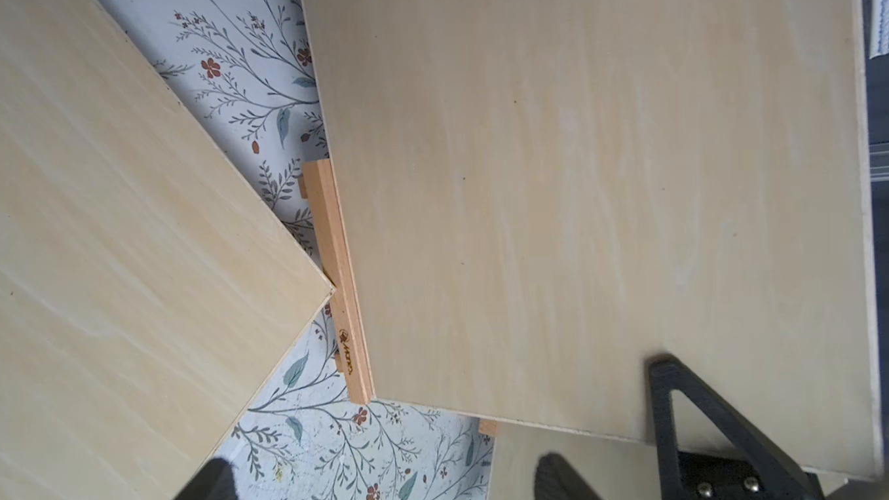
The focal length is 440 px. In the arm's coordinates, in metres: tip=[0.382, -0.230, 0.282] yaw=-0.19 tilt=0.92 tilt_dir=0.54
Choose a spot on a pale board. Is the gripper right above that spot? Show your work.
Pale board: pixel (585, 24)
Going straight down, the gripper lands at: (114, 352)
Gap right in the picture ≈ 0.150 m
Gap up in the picture ≈ 0.156 m
Picture right, in the arm's axes = (cos(yaw), sin(yaw)) = (cos(-0.19), sin(-0.19)) = (0.982, -0.189)
Picture up, in the arm's axes = (-sin(yaw), cos(yaw)) = (0.189, 0.982)
Move = gap right * picture right + gap up * picture up = 0.150 * (0.982, -0.189) + 0.156 * (0.189, 0.982) = (0.177, 0.125) m
Target = tip + move = (0.382, -0.230) + (0.177, 0.125) = (0.559, -0.105) m
Length of the move = sqrt(0.177^2 + 0.125^2) = 0.217 m
Lined up (within 0.02 m)? 0.217 >= 0.02, so no
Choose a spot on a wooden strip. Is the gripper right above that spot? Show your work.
Wooden strip: pixel (318, 172)
Going straight down, the gripper lands at: (114, 352)
Gap right in the picture ≈ 0.123 m
Gap up in the picture ≈ 0.110 m
Picture right, in the arm's axes = (cos(yaw), sin(yaw)) = (cos(-0.19), sin(-0.19)) = (0.982, -0.189)
Picture up, in the arm's axes = (-sin(yaw), cos(yaw)) = (0.189, 0.982)
Move = gap right * picture right + gap up * picture up = 0.123 * (0.982, -0.189) + 0.110 * (0.189, 0.982) = (0.142, 0.085) m
Target = tip + move = (0.382, -0.230) + (0.142, 0.085) = (0.524, -0.145) m
Length of the move = sqrt(0.142^2 + 0.085^2) = 0.165 m
Lined up (within 0.02 m)? 0.165 >= 0.02, so no
